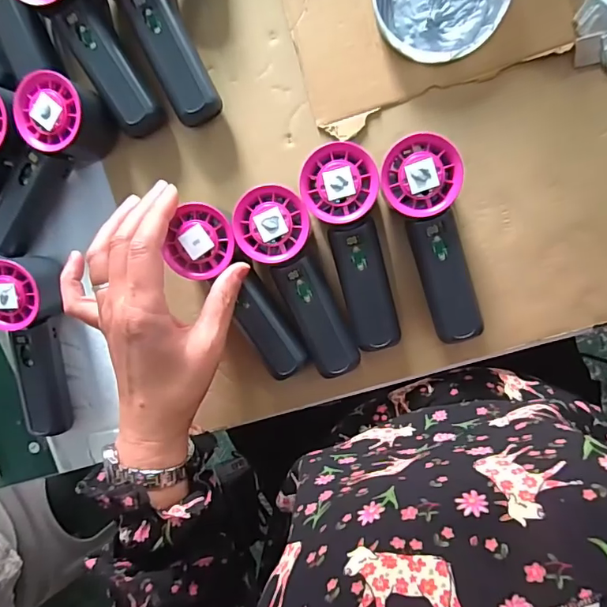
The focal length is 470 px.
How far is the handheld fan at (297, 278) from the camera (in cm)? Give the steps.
Opposite edges: (247, 192), (357, 366)
Physical span ≈ 16.6 cm
Apparent span = sqrt((357 - 247)^2 + (366 - 192)^2) = 206 px
Distance = focal length * physical span / apparent span = 470 * 16.6 / 206 = 37.9 cm
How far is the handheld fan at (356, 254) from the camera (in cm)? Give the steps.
Opposite edges: (334, 142), (364, 351)
Physical span ≈ 16.7 cm
Apparent span = sqrt((364 - 334)^2 + (351 - 142)^2) = 211 px
Distance = focal length * physical span / apparent span = 470 * 16.7 / 211 = 37.2 cm
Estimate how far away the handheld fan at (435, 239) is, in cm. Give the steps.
Opposite edges: (420, 132), (447, 343)
Physical span ≈ 16.6 cm
Apparent span = sqrt((447 - 420)^2 + (343 - 132)^2) = 213 px
Distance = focal length * physical span / apparent span = 470 * 16.6 / 213 = 36.6 cm
